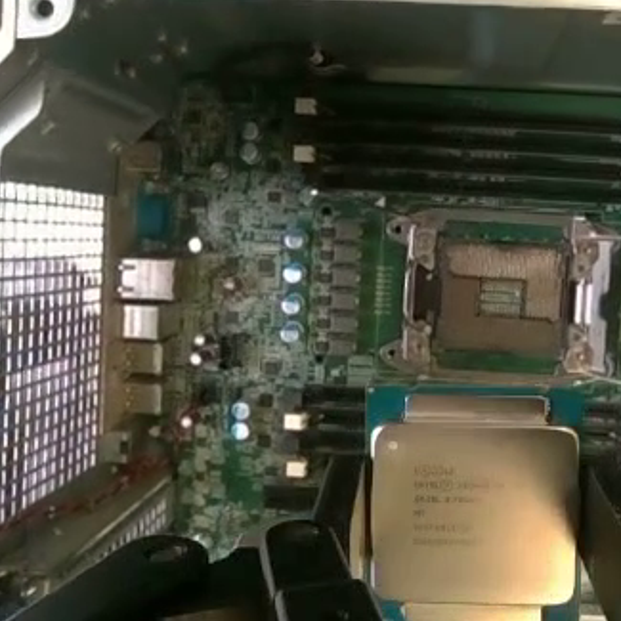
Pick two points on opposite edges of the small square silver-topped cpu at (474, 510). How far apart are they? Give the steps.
Actual size ≈ 3.2 cm
Endpoints: (472, 602), (476, 425)
Size in the image = √((476 − 472)² + (602 − 425)²) = 177 px
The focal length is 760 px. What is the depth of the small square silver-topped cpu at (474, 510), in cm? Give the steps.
Depth = focal length × actual size ÷ size in the image = 760 × 3.2 ÷ 177 = 13.7 cm
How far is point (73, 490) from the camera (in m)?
0.29
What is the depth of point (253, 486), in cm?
34.4
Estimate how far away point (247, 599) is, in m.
0.10
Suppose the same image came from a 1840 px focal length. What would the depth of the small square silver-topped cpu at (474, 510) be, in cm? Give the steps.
Depth = focal length × actual size ÷ size in the image = 1840 × 3.2 ÷ 177 = 33.3 cm
